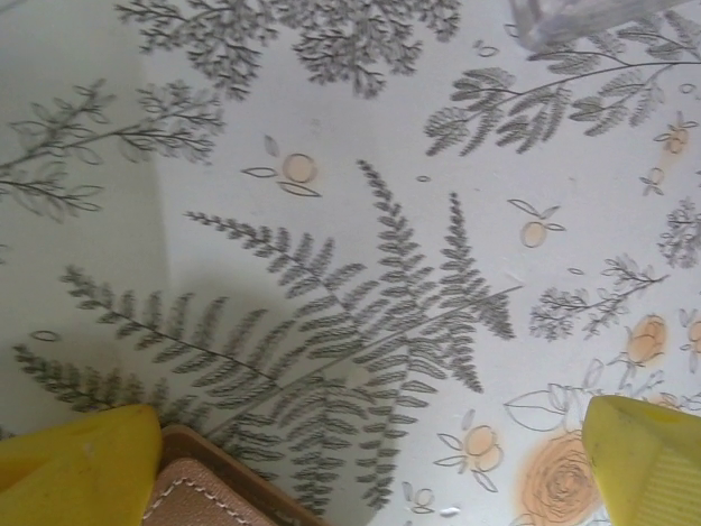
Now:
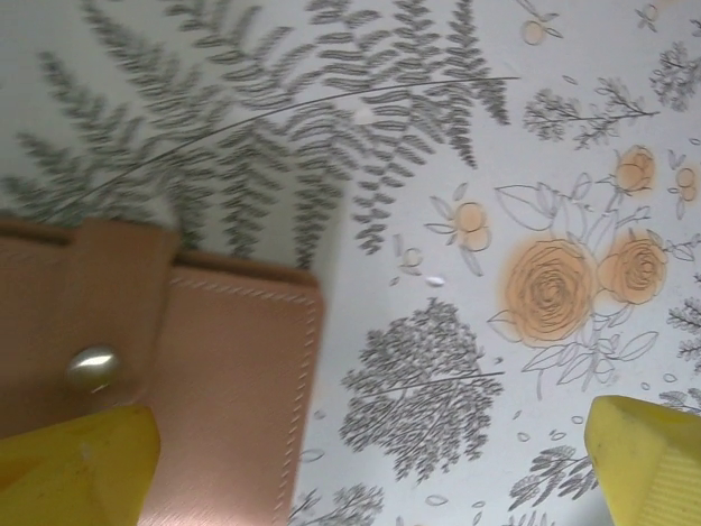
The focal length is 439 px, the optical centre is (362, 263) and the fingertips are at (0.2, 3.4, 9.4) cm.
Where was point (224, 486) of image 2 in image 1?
out of view
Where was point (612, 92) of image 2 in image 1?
[620, 270]
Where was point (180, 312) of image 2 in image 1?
out of view
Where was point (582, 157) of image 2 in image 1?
[592, 344]
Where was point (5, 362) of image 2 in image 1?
out of view
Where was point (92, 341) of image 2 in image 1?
out of view
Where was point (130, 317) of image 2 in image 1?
out of view
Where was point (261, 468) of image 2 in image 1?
out of view
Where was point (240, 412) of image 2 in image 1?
out of view
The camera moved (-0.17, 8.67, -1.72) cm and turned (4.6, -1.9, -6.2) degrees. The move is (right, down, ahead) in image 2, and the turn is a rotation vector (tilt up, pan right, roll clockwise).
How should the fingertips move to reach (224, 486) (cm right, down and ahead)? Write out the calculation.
Match in image 1: out of view, so can't triangulate
Estimated depth: about 11.5 cm
Right of the camera = (x - centre x) * depth / focal length = (224 - 362) * 11.5 / 439 = -3.6 cm
Down from the camera = (y - centre y) * depth / focal length = (486 - 263) * 11.5 / 439 = 5.8 cm
From the fingertips = (right, down, depth) - fingertips = (-3.6, 5.8, 11.5) - (0.2, 3.4, 9.4) = (-3.8, 2.4, 2.1) cm
Between the fingers? no
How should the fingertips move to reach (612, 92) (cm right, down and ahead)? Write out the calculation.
Match in image 1: (620, 270)
Lens distortion: small
Corrected for the turn = (620, 270) rotated by (-4.6, 1.9, 6.2) degrees = (638, 335)
Disparity in y = 335 - 92 = 243 px
Pixels from centre = 335 - 263 = 72 px
Depth = (focal length * move down - pixels from centre * move ahead) / disparity = (439 * 8.67 - 72 * (-1.72)) / 243 = (3806.13 - (-123.84)) / 243 = 3929.97 / 243 = 16.2 cm
Right of the camera: about 9.4 cm
Down from the camera: about -6.4 cm
From the fingertips = (right, down, depth) - fingertips = (9.4, -6.4, 16.2) - (0.2, 3.4, 9.4) = (9.2, -9.8, 6.8) cm
Between the fingers? no
